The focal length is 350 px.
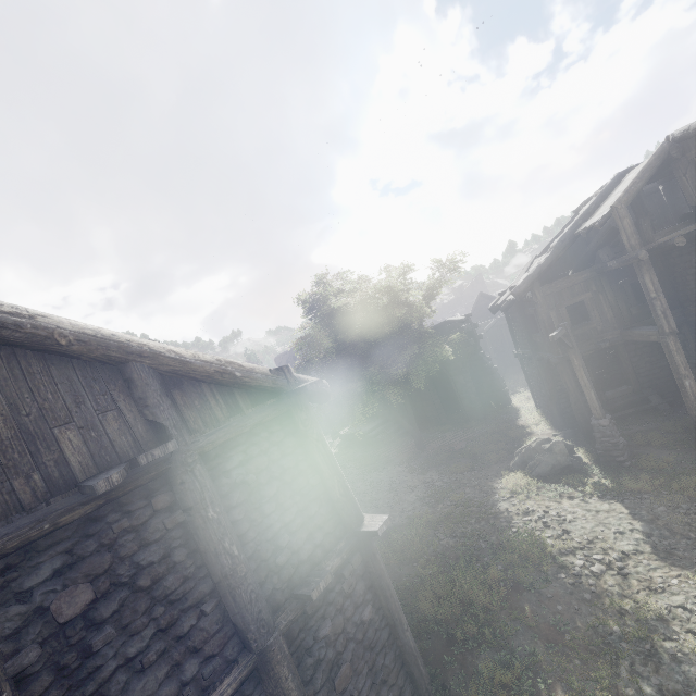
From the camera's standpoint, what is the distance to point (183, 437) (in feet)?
16.2

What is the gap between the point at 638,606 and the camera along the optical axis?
6977 mm

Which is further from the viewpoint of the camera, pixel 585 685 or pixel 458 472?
pixel 458 472

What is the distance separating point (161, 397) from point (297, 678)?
173 inches

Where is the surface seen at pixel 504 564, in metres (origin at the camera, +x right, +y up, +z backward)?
(3.92, -5.45, -8.74)

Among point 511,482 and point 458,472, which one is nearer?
point 511,482

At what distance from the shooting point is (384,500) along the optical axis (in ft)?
48.6

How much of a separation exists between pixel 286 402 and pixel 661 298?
41.2 ft

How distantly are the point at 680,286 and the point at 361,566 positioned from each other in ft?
50.0

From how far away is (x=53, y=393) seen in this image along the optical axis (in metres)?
4.18

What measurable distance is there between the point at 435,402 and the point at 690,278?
14822mm

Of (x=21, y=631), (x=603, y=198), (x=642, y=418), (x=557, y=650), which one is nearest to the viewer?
(x=21, y=631)

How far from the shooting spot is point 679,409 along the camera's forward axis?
47.1 ft

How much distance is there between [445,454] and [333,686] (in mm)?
13218

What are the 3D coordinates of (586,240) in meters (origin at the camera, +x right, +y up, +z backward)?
(12.29, 5.52, -17.92)

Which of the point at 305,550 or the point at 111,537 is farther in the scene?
the point at 305,550

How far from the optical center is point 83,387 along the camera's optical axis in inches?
174

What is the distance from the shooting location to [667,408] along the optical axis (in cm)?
1475

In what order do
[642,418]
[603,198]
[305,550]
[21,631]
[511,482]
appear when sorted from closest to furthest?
[21,631] < [305,550] < [511,482] < [603,198] < [642,418]

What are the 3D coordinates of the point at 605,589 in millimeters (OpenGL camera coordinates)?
(5520, -5193, -7469)

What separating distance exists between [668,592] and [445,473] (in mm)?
8602

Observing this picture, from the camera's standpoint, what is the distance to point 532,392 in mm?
19062

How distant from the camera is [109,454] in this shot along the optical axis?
14.4 feet
